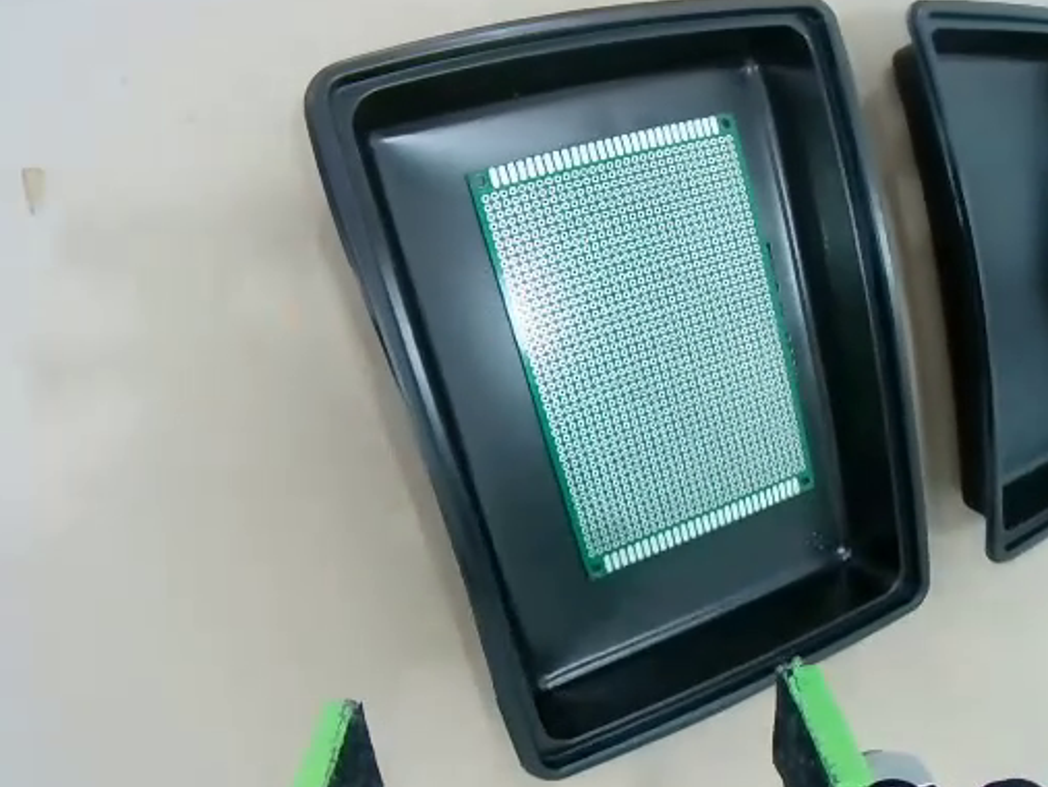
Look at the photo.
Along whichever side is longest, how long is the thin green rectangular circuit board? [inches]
4.6
